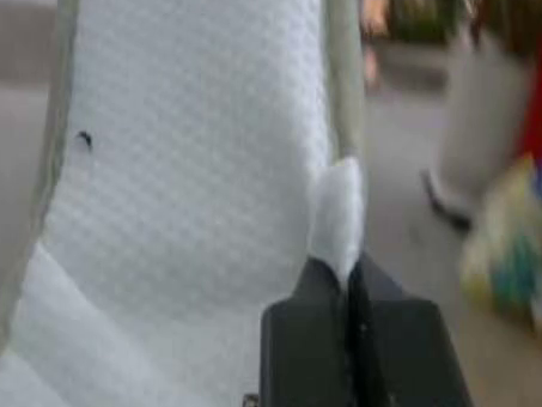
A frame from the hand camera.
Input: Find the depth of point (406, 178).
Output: around 2.71 m
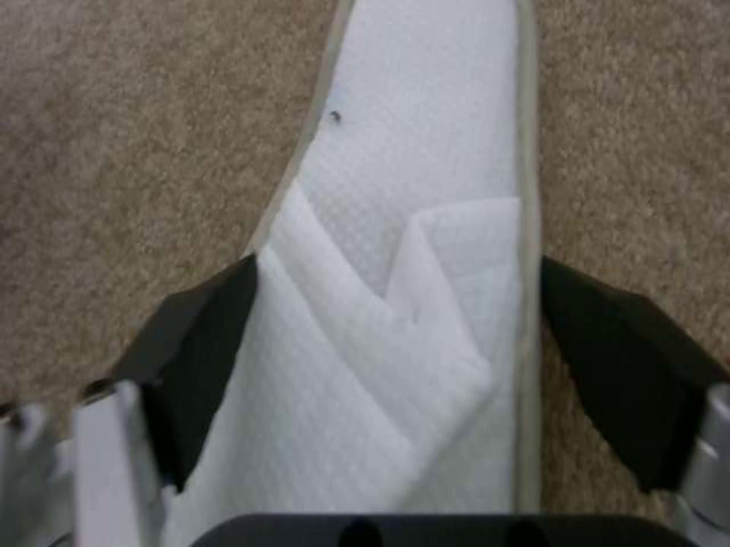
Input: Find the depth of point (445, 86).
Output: around 0.15 m
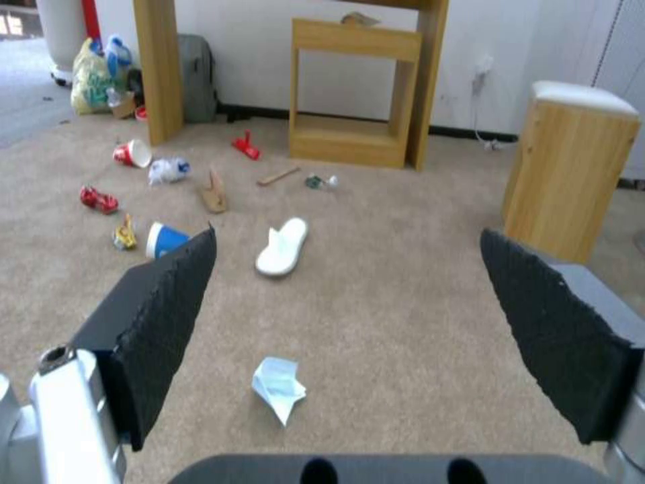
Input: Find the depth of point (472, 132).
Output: around 2.22 m
